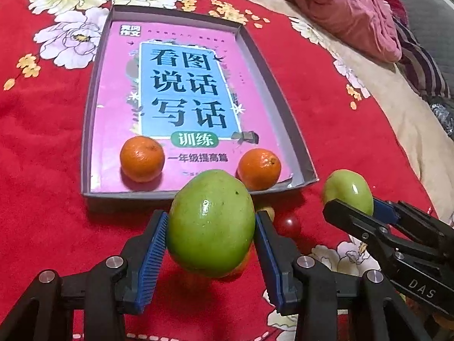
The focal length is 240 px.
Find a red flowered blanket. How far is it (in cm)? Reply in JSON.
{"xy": [208, 330], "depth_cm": 16.0}
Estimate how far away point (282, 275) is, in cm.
7.3
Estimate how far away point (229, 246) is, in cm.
9.6
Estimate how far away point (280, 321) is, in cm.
17.9
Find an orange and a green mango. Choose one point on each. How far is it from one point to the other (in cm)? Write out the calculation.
Orange: at (141, 155), depth ≈ 18.5 cm
Green mango: at (212, 221), depth ≈ 9.8 cm
Offset across the image ≈ 6.4 cm
Depth offset = 18.5 - 9.8 = 8.7 cm
Straight-line distance = √(offset across the image² + depth offset²) = √(6.4² + 8.7²) = 10.8 cm
